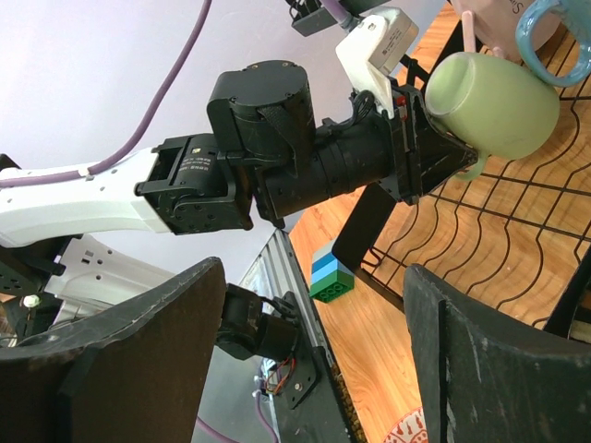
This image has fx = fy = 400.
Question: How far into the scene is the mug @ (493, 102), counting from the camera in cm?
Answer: 31.7 cm.

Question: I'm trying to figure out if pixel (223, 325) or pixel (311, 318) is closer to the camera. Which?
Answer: Pixel (223, 325).

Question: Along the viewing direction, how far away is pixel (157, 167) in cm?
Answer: 34.3 cm.

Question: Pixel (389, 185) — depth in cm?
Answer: 34.9 cm.

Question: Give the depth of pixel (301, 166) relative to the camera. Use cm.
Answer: 30.7 cm.

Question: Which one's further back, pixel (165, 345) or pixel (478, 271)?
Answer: Pixel (478, 271).

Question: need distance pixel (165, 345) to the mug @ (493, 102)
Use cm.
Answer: 32.1 cm.

